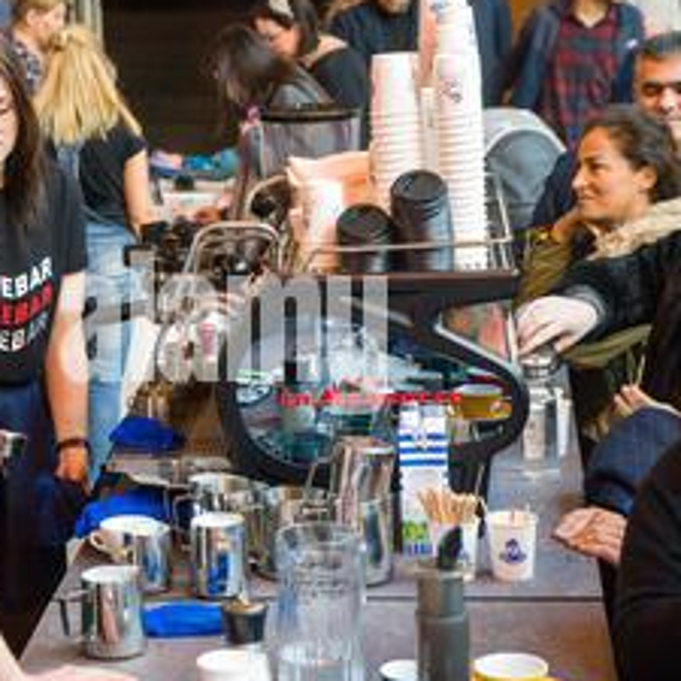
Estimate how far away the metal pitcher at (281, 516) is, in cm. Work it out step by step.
Endpoints: (274, 486), (274, 579)
Physical size ≈ 15.1 cm
Size in the image = 579 - 486 = 93 px
Focal length ≈ 1730 px
Depth = focal length × physical size / size in the image = 1730 × 15.1 / 93 = 280.9 cm
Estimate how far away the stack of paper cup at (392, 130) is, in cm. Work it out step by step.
Endpoints: (379, 54), (386, 208)
Physical size ≈ 27.8 cm
Size in the image = √((386 - 379)² + (208 - 54)²) = 154 px
Depth = focal length × physical size / size in the image = 1730 × 27.8 / 154 = 312.3 cm
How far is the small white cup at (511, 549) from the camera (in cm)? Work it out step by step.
Endpoints: (512, 508), (512, 582)
Physical size ≈ 11.5 cm
Size in the image = 582 - 508 = 74 px
Depth = focal length × physical size / size in the image = 1730 × 11.5 / 74 = 268.9 cm
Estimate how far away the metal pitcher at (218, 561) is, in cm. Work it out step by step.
Endpoints: (217, 511), (220, 600)
Physical size ≈ 13.8 cm
Size in the image = √((220 - 217)² + (600 - 511)²) = 89 px
Depth = focal length × physical size / size in the image = 1730 × 13.8 / 89 = 268.2 cm
